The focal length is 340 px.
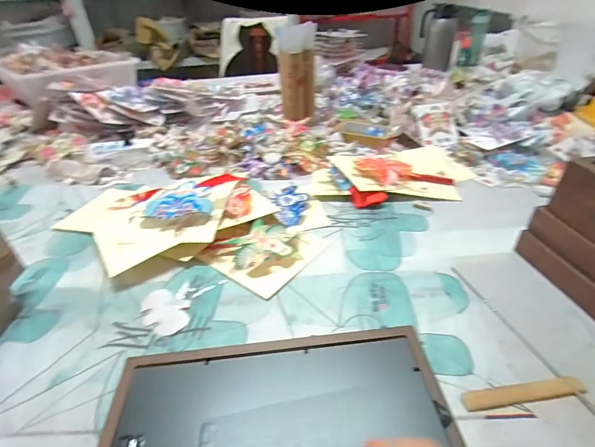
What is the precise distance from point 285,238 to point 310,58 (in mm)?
667

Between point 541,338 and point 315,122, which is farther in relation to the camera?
point 315,122

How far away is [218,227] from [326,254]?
20.3 centimetres

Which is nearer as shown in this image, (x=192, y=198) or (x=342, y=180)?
(x=192, y=198)

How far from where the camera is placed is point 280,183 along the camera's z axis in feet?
2.762

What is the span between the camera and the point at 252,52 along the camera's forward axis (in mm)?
2257

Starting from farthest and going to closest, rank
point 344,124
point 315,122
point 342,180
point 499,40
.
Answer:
point 499,40 → point 315,122 → point 344,124 → point 342,180

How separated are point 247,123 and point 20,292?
30.97 inches

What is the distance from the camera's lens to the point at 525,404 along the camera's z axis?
387 millimetres

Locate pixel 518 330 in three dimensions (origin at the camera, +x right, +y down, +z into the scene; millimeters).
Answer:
(304, 147, 473)

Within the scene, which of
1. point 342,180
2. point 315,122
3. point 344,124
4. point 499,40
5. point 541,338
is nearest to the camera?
point 541,338

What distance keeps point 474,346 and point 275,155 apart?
0.639 metres

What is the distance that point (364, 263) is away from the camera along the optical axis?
1.929ft

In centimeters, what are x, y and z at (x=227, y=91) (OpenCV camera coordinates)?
(-27.3, -51.9, 134.6)

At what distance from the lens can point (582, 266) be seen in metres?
0.489

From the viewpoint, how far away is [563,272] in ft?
1.700

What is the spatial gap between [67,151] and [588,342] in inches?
49.64

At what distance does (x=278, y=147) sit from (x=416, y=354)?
661mm

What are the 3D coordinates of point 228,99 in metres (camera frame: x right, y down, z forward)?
(-0.262, -0.470, 1.302)

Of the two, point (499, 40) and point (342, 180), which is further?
point (499, 40)

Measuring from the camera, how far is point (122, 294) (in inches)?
21.98

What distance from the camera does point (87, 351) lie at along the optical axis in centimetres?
47.5

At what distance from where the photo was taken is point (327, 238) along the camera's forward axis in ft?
2.117
